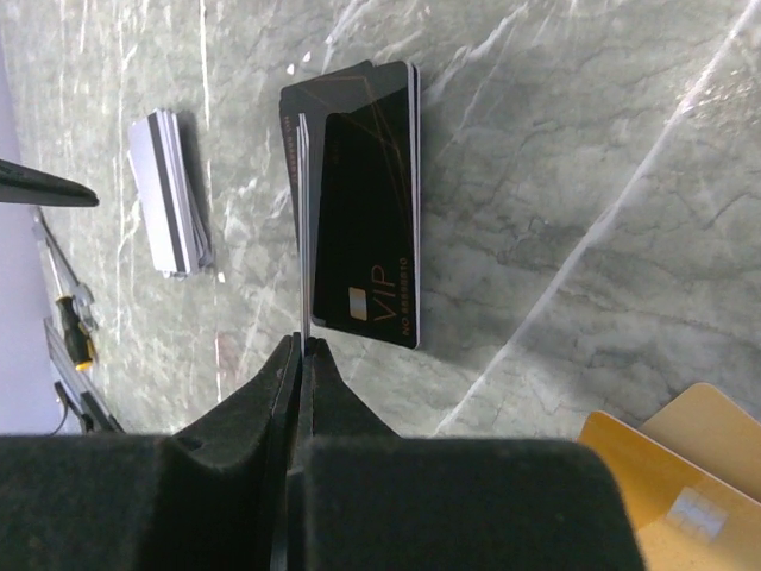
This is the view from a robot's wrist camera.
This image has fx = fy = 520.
- estimated depth of the orange-gold card at (705,528): 10.8 centimetres
- depth reading for the black VIP card at (365,292): 17.3 centimetres
- the black VIP card at (365,292) to the orange-gold card at (705,528) straight line: 10.5 centimetres
